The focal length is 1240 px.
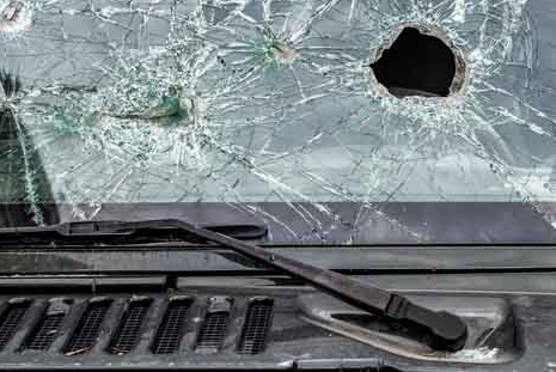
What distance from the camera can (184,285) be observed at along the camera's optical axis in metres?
2.03

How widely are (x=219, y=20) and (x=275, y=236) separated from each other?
1.31ft

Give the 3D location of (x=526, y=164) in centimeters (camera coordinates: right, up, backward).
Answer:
(42, 4, -207)

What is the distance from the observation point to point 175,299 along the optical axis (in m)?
1.96

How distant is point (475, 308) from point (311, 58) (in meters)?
0.53

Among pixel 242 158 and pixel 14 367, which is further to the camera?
pixel 242 158

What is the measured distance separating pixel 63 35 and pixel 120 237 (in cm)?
40

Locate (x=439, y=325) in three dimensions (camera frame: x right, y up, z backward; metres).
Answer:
(0.23, -0.20, -1.78)

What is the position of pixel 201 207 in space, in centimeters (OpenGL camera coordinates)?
(-13, -4, -205)

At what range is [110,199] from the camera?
6.84 feet

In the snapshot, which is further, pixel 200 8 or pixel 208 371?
pixel 200 8

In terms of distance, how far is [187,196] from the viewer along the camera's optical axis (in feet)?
6.78

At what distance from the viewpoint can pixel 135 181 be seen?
2.09 m

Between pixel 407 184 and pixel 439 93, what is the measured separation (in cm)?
18

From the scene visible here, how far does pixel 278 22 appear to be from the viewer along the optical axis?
2158mm

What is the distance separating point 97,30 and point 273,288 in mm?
540

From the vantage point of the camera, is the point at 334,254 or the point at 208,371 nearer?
the point at 208,371

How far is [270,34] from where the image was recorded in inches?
84.7

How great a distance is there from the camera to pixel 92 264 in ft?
6.72

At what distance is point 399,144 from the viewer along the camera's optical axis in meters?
2.10

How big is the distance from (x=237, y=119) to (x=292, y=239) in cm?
24
